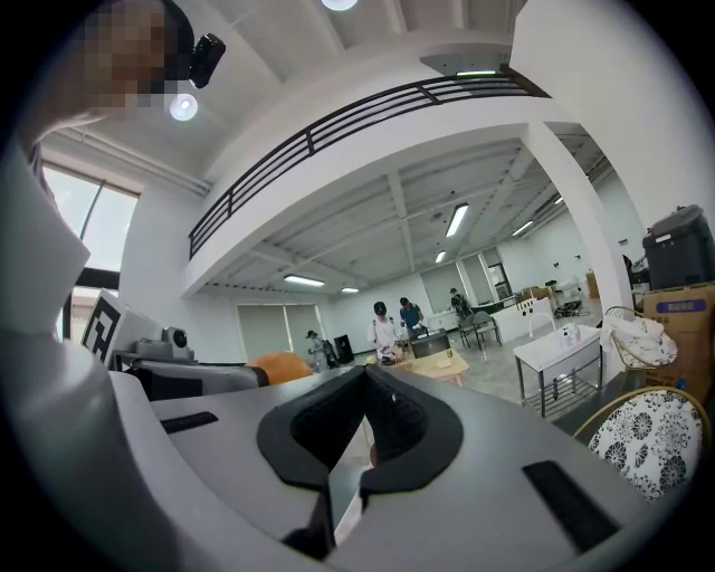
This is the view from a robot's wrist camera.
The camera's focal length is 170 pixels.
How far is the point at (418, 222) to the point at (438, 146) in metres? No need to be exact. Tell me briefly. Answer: Estimated: 1.9 m.
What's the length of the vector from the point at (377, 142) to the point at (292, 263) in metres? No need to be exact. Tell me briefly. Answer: Straight line: 2.1 m.
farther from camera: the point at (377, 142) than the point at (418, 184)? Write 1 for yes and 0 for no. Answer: 0
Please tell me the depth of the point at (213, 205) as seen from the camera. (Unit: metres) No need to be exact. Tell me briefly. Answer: Approximately 2.2 m.
